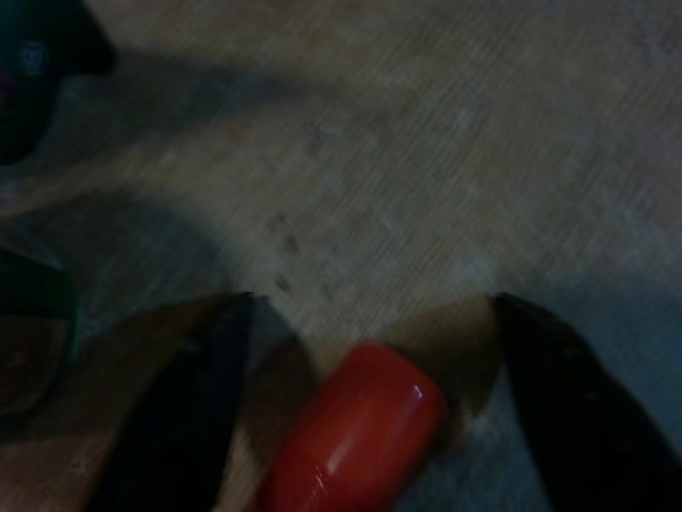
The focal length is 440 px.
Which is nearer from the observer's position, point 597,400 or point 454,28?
point 597,400

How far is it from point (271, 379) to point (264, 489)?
0.024 metres

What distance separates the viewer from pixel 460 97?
0.117m

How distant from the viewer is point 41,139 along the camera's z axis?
119mm

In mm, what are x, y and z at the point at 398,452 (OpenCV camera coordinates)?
(11, 41, 89)

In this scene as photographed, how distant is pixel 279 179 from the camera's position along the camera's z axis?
0.116 metres

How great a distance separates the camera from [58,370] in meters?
0.108

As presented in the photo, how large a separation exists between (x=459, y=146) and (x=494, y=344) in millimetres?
51

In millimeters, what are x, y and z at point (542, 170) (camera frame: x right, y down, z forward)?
(52, -22, 113)

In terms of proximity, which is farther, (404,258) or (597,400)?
(404,258)

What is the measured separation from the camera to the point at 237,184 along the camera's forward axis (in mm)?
116

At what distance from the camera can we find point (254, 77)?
122 millimetres

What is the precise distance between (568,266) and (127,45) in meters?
0.137

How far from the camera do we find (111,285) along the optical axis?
114 mm

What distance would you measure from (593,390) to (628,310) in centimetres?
4.6

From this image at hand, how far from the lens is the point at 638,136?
0.374 ft

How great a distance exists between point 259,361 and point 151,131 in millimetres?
70

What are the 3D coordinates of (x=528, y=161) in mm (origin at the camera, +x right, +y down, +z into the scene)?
(48, -24, 113)

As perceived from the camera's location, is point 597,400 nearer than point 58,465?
Yes

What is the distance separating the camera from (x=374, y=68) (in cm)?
12.0
